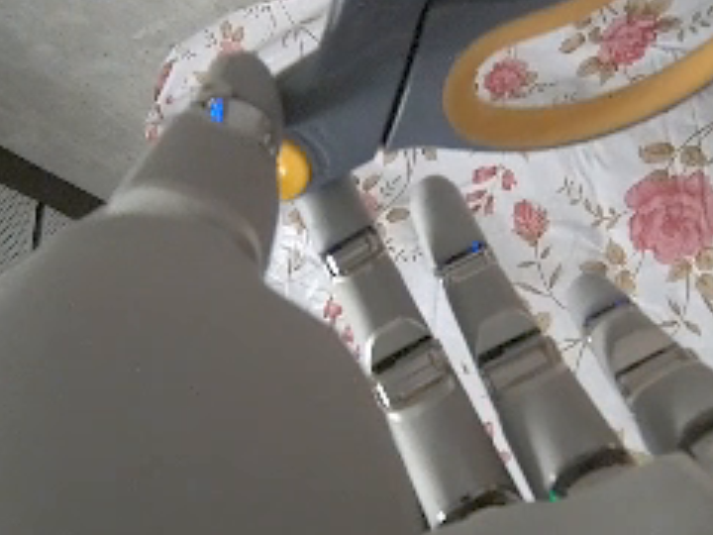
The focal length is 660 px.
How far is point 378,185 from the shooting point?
2.501ft

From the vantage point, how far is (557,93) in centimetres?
69.7

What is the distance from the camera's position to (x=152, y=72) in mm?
1361

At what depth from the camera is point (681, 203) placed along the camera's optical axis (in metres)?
0.575

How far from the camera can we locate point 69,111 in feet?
4.797

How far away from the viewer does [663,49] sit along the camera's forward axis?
25.42 inches

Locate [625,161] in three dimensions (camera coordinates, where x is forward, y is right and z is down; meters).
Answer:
(0.615, 0.251, -0.088)

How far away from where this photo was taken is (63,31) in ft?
4.143

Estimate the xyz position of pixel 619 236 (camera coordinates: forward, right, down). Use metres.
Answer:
(0.596, 0.241, -0.025)

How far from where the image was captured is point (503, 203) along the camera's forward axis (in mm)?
670

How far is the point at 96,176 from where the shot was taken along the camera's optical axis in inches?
66.23
